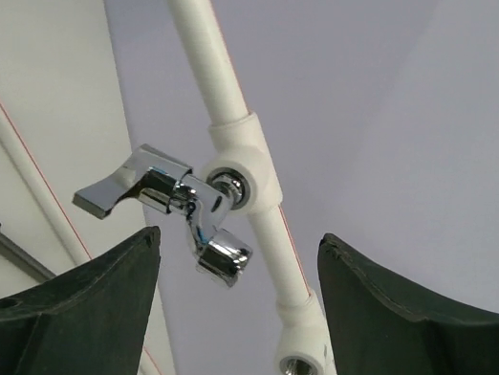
A list of the two items meant to run from right to left was accidentally written left to right. Which item heads that mistaken list, the empty socket @ column 299, row 369 or the chrome faucet @ column 174, row 210? Format: JSON
=> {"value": "the chrome faucet"}
If the empty socket @ column 299, row 369 were spun around to face directly toward the chrome faucet @ column 174, row 210, which side of the picture would it be facing, right or left? Format: JSON
=> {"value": "left"}
Viewing this photo on a small screen that starts at the top and scrolls down, which of the chrome faucet @ column 174, row 210 or the empty socket @ column 299, row 369 comes into view last? Format: JSON
=> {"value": "the empty socket"}
